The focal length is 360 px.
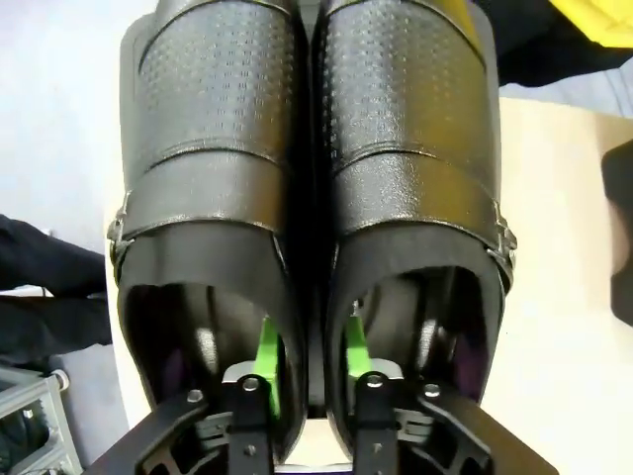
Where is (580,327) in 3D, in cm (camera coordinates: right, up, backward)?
(25.7, -8.1, -27.4)

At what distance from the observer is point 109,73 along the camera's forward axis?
1.152 metres

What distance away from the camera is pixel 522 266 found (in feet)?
0.905

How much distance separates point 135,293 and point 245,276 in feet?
0.127

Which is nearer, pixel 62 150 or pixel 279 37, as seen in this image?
pixel 279 37

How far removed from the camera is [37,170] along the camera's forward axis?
1.161 meters

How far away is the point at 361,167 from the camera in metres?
0.110

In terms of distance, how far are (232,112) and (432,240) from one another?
7.5 centimetres

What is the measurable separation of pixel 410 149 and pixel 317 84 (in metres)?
0.047

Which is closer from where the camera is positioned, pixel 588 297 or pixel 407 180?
pixel 407 180

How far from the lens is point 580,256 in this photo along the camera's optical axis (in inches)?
10.87

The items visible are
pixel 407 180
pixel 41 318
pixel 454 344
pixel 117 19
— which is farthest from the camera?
pixel 117 19

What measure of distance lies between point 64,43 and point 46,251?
45.83 inches

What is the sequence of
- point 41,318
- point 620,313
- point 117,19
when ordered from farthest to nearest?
point 117,19 > point 41,318 > point 620,313

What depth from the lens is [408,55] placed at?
113 mm

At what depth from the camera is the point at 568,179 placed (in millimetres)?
279

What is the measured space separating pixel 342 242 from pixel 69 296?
0.995 meters

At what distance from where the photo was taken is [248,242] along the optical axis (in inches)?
3.84

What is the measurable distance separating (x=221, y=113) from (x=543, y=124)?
309 mm

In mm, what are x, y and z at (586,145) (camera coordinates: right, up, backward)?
(273, 98, -280)

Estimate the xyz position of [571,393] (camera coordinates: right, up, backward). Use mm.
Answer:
(257, -151, -272)

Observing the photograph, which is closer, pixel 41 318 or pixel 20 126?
pixel 41 318

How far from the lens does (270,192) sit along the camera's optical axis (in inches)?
4.22
